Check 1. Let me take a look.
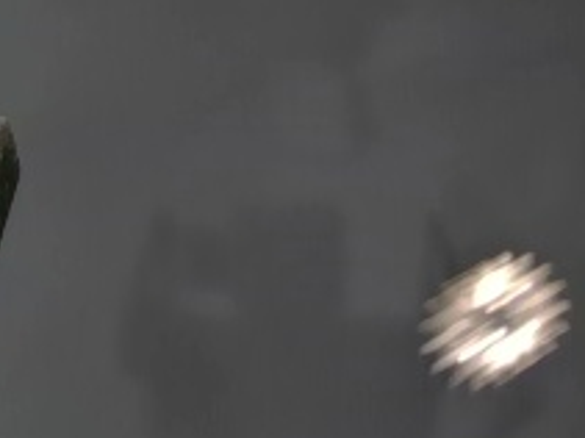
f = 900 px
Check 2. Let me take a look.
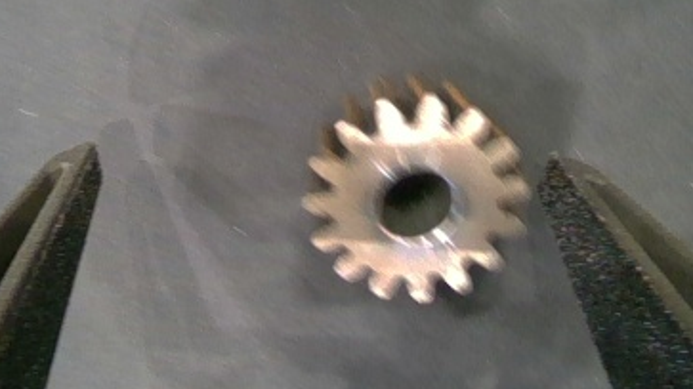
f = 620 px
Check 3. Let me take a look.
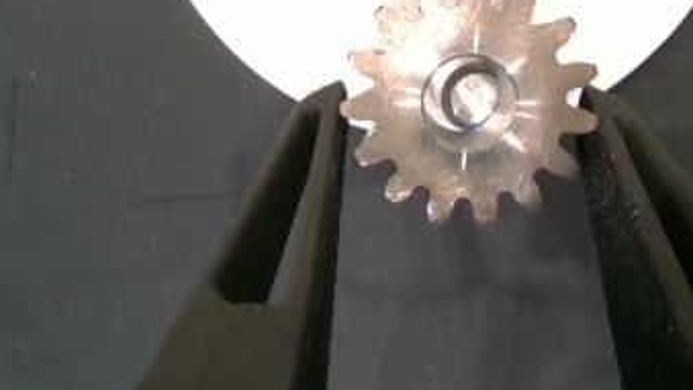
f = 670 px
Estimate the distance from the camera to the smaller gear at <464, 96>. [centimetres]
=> 10.5cm
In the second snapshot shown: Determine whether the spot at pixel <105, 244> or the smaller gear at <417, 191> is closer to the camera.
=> the smaller gear at <417, 191>
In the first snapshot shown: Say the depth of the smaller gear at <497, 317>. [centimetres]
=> 34.9cm
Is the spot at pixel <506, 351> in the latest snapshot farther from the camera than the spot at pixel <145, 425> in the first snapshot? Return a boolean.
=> false
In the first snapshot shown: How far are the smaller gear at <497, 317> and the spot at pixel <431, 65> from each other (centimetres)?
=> 10.0cm
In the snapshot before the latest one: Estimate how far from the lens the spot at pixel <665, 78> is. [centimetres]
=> 14.1cm
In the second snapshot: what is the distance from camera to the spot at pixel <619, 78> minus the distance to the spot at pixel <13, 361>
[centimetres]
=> 6.4cm
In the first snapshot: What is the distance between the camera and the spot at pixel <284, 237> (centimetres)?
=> 34.7cm
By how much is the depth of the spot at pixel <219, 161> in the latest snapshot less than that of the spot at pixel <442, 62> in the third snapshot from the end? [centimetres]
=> 17.4cm
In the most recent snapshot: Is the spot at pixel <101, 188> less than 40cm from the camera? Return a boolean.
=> true
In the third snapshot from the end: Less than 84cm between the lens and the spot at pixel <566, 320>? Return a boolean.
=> true
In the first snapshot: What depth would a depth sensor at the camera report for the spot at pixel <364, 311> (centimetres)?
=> 34.9cm
